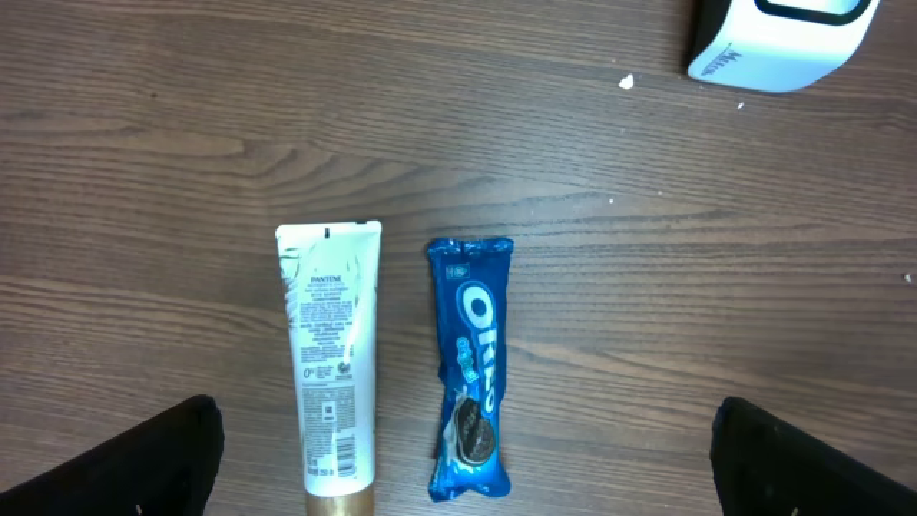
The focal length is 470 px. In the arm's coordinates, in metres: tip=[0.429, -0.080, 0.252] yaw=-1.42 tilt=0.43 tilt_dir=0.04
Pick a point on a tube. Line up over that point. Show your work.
Tube: at (330, 251)
Where the gripper would land: (444, 297)
Gap right in the image ≈ -0.082 m
Gap up in the image ≈ 0.031 m
Image right, in the arm's axes = (cos(yaw), sin(yaw)) = (cos(-1.42), sin(-1.42)) = (0.150, -0.989)
Image up, in the arm's axes = (-sin(yaw), cos(yaw)) = (0.989, 0.150)
Move = gap right × image right + gap up × image up = -0.082 × (0.150, -0.989) + 0.031 × (0.989, 0.150) = (0.018, 0.086) m
New position = tip + move = (0.429, -0.080) + (0.018, 0.086) = (0.447, 0.006) m
Distance to move = √(0.018² + 0.086²) = 0.088 m
Lined up before the move (within 0.02 m)? 0.088 ≥ 0.02, so no
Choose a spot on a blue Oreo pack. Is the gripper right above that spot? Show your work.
Blue Oreo pack: at (469, 264)
Where the gripper would land: (444, 297)
Gap right in the image ≈ 0.018 m
Gap up in the image ≈ 0.023 m
Image right, in the arm's axes = (cos(yaw), sin(yaw)) = (cos(-1.42), sin(-1.42)) = (0.150, -0.989)
Image up, in the arm's axes = (-sin(yaw), cos(yaw)) = (0.989, 0.150)
Move = gap right × image right + gap up × image up = 0.018 × (0.150, -0.989) + 0.023 × (0.989, 0.150) = (0.025, -0.014) m
New position = tip + move = (0.429, -0.080) + (0.025, -0.014) = (0.454, -0.094) m
Distance to move = √(0.025² + (-0.014)²) = 0.029 m
Lined up (within 0.02 m)? 0.029 ≥ 0.02, so no
